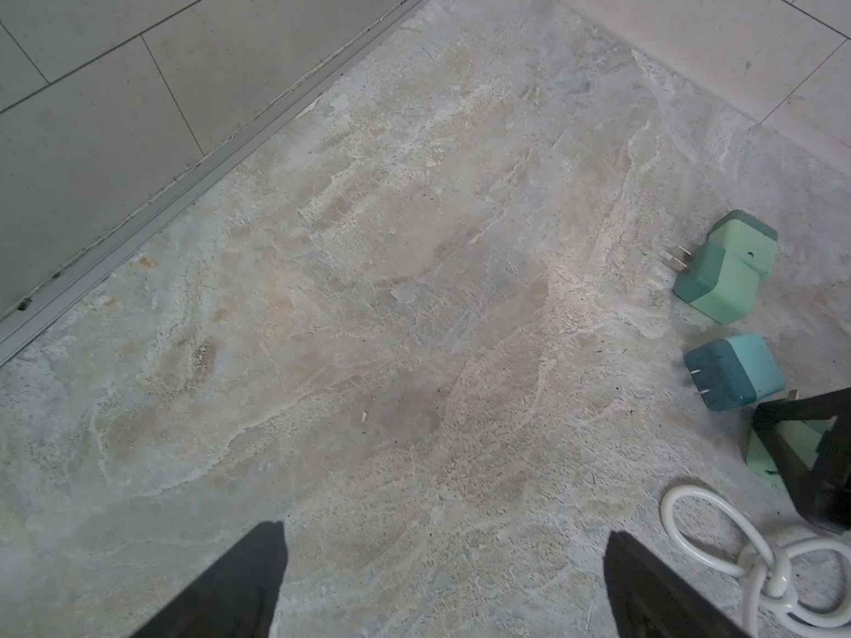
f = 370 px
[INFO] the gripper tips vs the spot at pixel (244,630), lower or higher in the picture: Higher.
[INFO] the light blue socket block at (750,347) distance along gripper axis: 0.15 m.
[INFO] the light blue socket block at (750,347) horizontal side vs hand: Right.
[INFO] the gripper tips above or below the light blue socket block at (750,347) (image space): Below.
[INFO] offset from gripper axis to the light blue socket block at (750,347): Right by 0.20 m, then down by 0.04 m.
